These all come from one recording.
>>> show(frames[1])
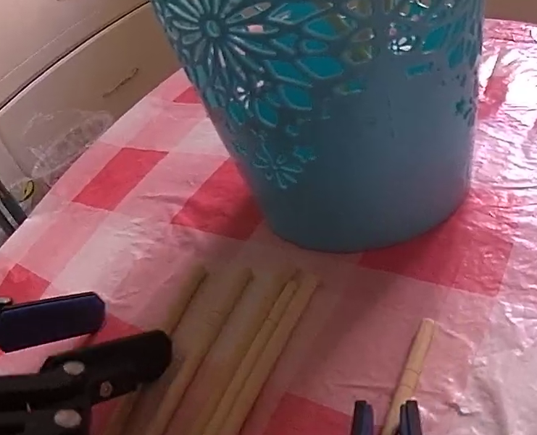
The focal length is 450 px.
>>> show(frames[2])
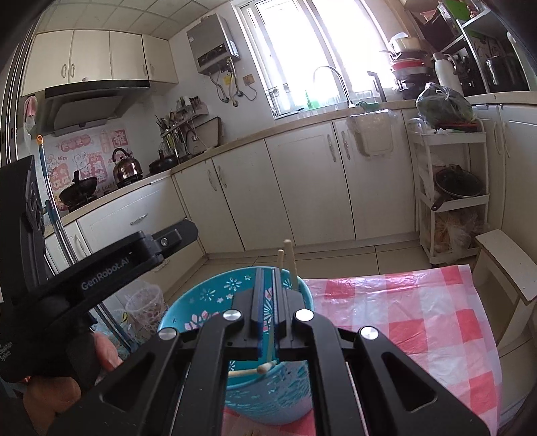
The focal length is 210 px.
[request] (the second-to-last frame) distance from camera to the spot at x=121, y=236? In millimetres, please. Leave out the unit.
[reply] 237
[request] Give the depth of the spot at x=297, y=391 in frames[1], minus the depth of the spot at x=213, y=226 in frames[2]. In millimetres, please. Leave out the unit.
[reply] -1261
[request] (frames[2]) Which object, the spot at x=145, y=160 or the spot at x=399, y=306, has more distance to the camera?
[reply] spot at x=145, y=160
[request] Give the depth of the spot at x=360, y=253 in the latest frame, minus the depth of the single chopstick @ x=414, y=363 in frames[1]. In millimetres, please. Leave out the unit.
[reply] 952
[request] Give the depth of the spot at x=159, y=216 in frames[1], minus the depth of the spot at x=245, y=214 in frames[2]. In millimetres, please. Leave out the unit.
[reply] -1032
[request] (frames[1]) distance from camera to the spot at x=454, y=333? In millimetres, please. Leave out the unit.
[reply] 129
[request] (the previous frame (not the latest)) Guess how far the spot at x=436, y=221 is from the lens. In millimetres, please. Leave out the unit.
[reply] 165
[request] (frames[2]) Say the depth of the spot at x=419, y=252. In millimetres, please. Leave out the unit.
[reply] 874
